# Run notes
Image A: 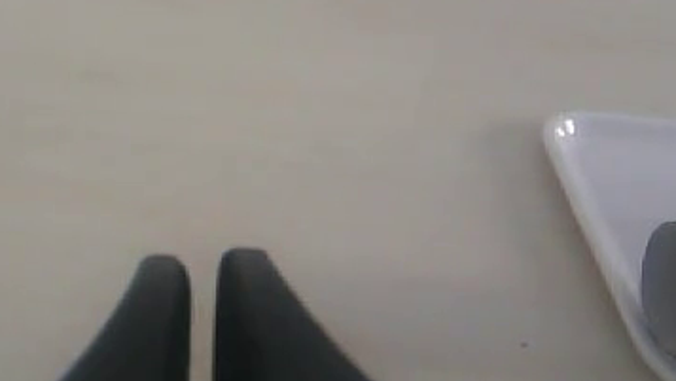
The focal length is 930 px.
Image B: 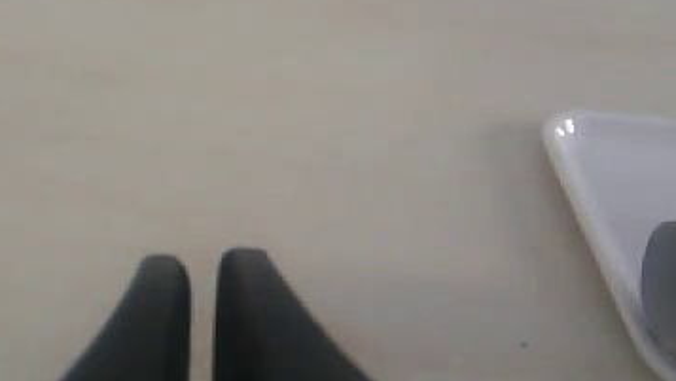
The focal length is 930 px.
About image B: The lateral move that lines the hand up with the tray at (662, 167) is 231 mm right.
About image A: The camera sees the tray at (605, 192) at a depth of 457 mm.
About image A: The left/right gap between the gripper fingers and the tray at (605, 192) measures 194 mm right.
